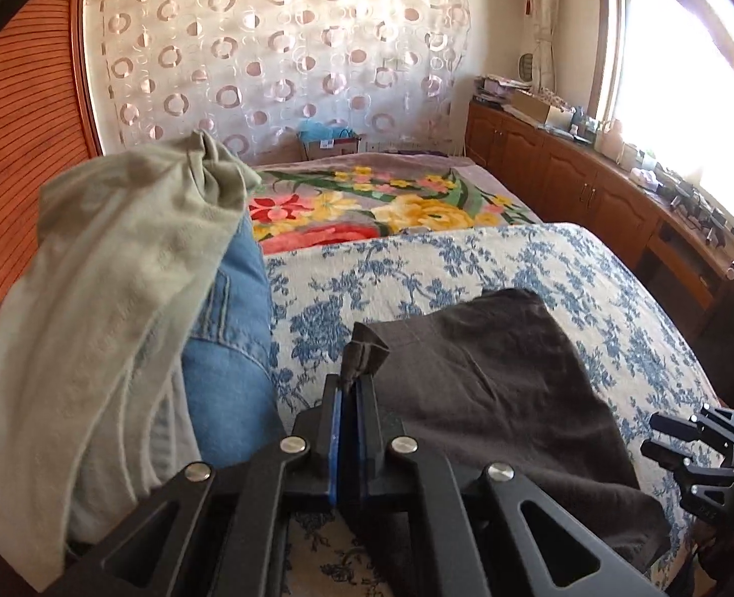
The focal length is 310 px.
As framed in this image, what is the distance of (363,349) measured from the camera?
122 mm

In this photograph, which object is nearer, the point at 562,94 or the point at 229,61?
the point at 229,61

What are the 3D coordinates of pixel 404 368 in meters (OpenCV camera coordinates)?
(0.025, 0.047, 0.206)

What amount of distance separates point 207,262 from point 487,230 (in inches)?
13.96

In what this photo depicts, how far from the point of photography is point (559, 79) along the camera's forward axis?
134.9cm

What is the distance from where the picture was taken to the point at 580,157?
1.131 m

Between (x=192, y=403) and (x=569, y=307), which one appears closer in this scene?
(x=192, y=403)

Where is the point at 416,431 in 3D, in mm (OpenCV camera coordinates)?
(31, 80, 173)

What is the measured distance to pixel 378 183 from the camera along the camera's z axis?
109.5 centimetres

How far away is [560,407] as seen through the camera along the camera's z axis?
18.0 centimetres

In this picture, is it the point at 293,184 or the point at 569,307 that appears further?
the point at 293,184

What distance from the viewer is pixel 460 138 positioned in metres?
1.963

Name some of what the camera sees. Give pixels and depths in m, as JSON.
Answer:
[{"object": "dark pants", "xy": [495, 382], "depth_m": 0.198}]

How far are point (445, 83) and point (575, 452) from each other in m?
2.153

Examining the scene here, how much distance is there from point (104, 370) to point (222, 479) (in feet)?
0.150

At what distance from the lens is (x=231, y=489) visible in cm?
6.0

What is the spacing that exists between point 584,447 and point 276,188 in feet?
3.669

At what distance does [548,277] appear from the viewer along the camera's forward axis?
31.9cm
